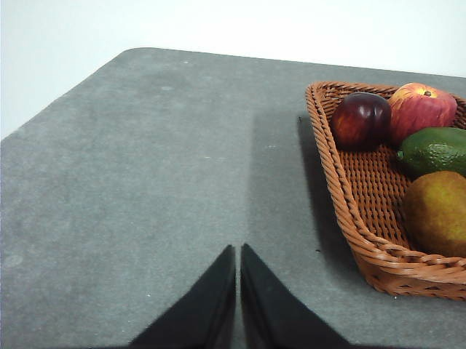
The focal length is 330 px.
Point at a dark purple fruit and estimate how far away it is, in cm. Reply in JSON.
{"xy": [362, 120], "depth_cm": 35.1}
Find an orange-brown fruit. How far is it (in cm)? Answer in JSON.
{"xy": [438, 212], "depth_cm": 24.3}
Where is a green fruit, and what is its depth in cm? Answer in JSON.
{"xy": [435, 149], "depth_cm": 31.3}
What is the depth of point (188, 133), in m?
0.413
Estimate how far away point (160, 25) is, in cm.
66.6
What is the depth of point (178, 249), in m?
0.259
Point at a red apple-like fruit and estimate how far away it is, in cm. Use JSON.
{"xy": [422, 109], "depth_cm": 34.7}
